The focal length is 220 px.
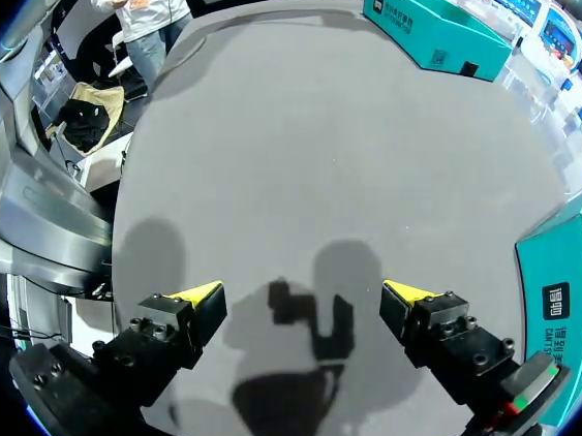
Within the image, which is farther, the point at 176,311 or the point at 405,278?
the point at 405,278

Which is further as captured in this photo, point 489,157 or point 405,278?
point 489,157

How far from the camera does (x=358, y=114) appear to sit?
29.4 centimetres

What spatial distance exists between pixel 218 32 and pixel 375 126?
0.560 metres

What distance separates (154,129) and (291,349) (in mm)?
409

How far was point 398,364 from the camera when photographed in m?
0.184

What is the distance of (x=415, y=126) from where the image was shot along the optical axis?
0.919 ft

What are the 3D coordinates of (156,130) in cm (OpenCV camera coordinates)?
(-24.7, -15.4, 32.2)

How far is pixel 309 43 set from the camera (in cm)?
37.6

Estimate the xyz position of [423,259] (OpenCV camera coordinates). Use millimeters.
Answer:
(154, 51, 220)

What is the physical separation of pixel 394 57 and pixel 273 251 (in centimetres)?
47.2

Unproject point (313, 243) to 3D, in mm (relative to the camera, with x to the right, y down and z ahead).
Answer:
(25, 28, 239)

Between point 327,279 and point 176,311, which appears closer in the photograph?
point 176,311

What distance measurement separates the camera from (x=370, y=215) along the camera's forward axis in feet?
0.799

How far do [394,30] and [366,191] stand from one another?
0.475 metres

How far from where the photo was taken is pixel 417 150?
0.874ft

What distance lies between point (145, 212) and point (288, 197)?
0.213 metres

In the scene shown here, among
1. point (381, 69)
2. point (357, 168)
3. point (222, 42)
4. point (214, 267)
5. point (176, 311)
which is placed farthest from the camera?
point (222, 42)

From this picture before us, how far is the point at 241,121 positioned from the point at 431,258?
32.5cm

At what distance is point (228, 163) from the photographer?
0.925 feet

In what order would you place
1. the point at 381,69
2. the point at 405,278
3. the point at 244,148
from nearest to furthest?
the point at 405,278, the point at 244,148, the point at 381,69

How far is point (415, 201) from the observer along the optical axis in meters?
0.243

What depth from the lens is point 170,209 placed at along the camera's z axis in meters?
0.269
